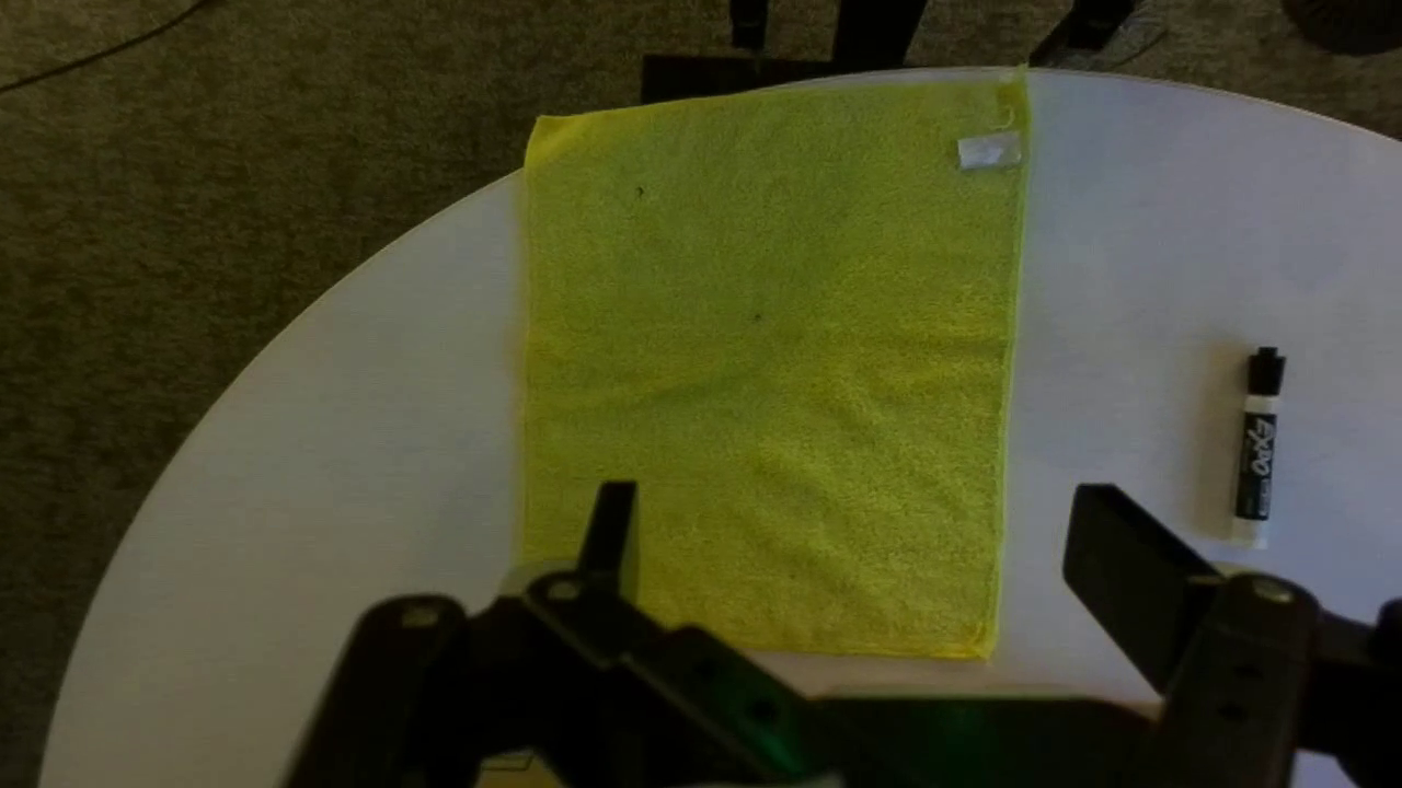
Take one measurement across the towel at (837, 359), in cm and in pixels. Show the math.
Physical span ≈ 32.4 cm
Opposite edges: (519, 345), (1010, 368)
Apparent span = √((1010 − 519)² + (368 − 345)²) = 492 px
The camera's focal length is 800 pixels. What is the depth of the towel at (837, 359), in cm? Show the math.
Distance = focal length × physical span ÷ apparent span = 800 × 32.4 ÷ 492 = 52.7 cm
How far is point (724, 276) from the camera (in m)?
0.524
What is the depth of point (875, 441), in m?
0.526
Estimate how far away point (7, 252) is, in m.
1.488
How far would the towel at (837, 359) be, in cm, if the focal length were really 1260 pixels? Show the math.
Distance = focal length × physical span ÷ apparent span = 1260 × 32.4 ÷ 492 = 83.0 cm
